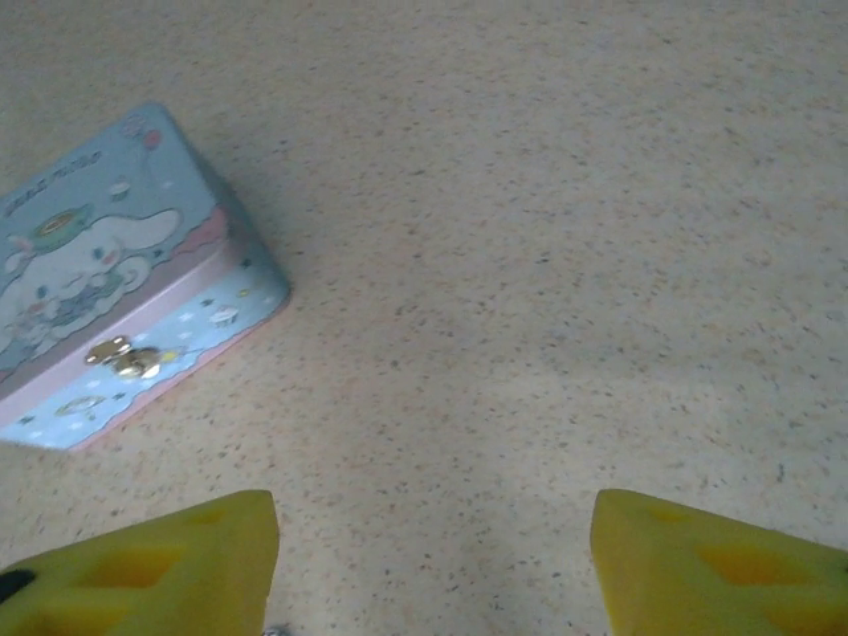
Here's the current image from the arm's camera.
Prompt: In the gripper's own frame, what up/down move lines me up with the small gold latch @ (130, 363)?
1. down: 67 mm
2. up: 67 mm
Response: 1

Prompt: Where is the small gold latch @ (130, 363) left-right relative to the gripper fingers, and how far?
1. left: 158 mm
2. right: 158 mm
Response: 1

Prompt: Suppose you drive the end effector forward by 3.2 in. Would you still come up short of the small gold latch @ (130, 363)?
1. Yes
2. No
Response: 1

